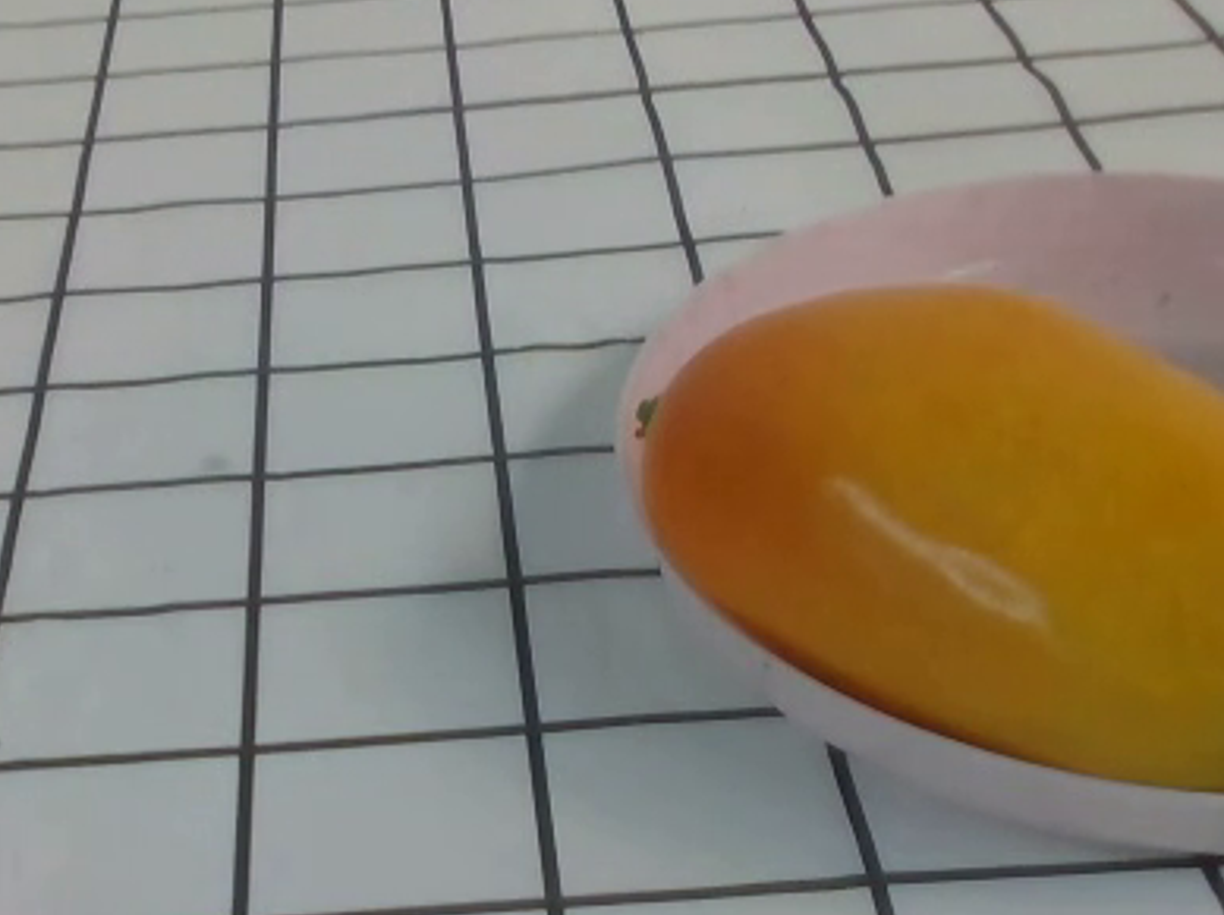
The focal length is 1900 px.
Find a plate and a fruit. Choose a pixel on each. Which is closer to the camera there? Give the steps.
Plate: at (1216, 271), depth ≈ 37.6 cm
Fruit: at (970, 507), depth ≈ 27.2 cm
Compare the depths: 27.2 < 37.6
Closer: fruit
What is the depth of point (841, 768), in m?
0.296
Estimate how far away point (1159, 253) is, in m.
0.380
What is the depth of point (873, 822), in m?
0.288
